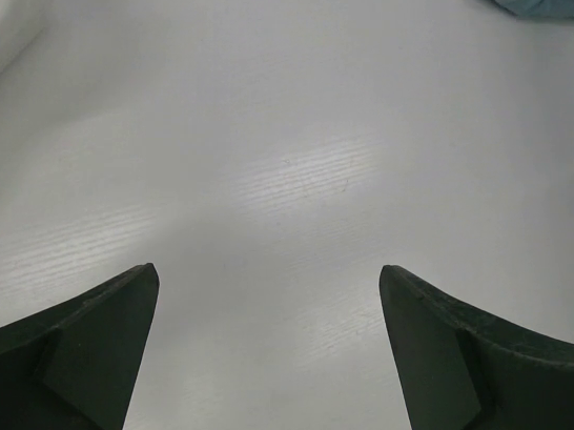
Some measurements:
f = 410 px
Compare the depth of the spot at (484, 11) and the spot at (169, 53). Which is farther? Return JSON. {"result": "spot at (484, 11)"}
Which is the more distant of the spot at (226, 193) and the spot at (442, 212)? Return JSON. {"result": "spot at (442, 212)"}
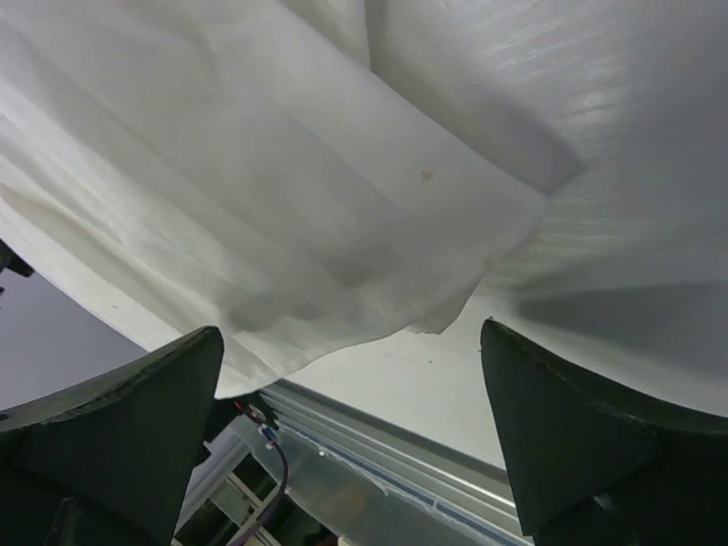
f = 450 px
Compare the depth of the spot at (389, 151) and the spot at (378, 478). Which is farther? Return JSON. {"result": "spot at (378, 478)"}
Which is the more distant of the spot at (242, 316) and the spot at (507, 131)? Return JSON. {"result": "spot at (242, 316)"}
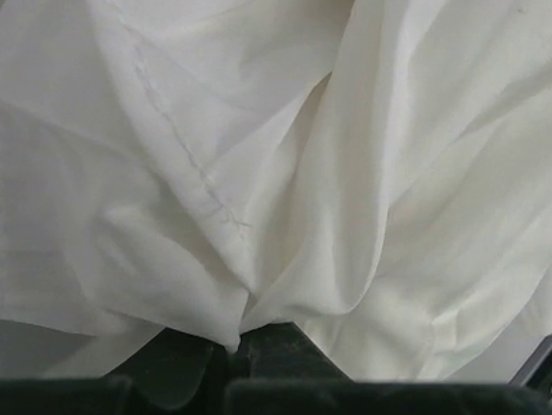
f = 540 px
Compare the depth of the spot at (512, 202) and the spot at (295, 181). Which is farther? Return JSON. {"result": "spot at (512, 202)"}
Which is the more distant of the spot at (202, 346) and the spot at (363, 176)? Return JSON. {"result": "spot at (363, 176)"}
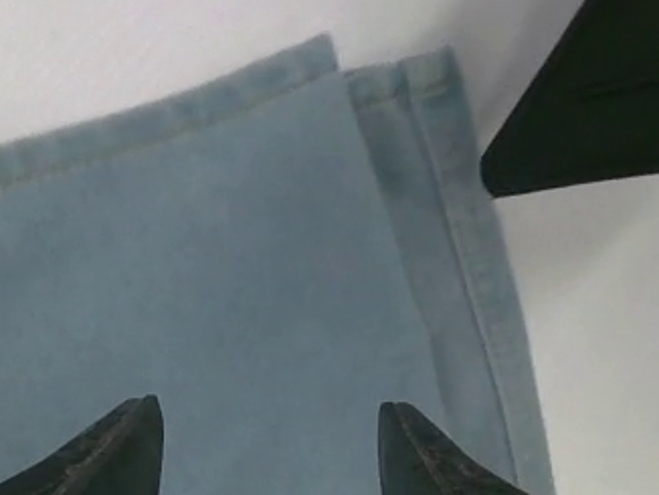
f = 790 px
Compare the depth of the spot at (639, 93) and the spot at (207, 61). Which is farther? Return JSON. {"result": "spot at (207, 61)"}
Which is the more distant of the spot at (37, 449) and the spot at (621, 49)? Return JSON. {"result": "spot at (37, 449)"}
